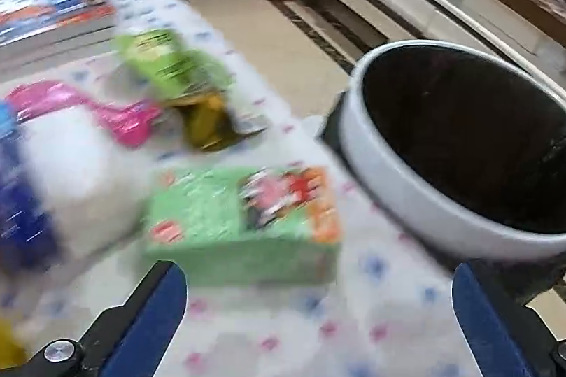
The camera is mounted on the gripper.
### Is the green snack packet at (x=242, y=228) over 4 cm wide?
Yes.

### which way does the green snack packet at (x=242, y=228) need to move to get to the white-rimmed black trash bin at (x=448, y=210)? left or right?
Right.

